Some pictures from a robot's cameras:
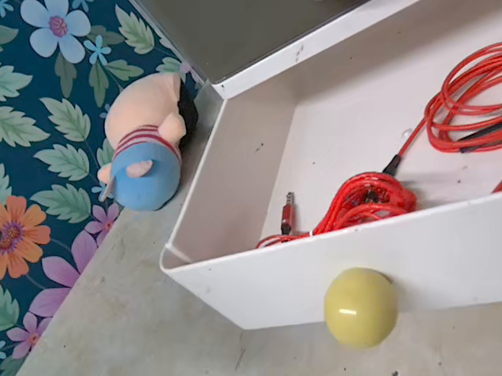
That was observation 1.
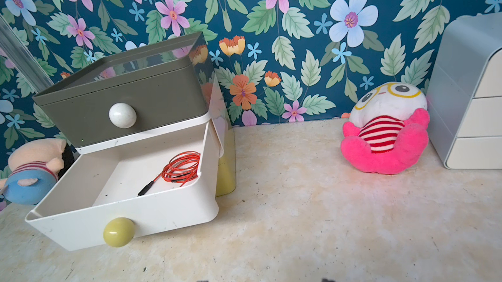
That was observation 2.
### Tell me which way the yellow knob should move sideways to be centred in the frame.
Right.

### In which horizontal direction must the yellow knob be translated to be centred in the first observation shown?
Left.

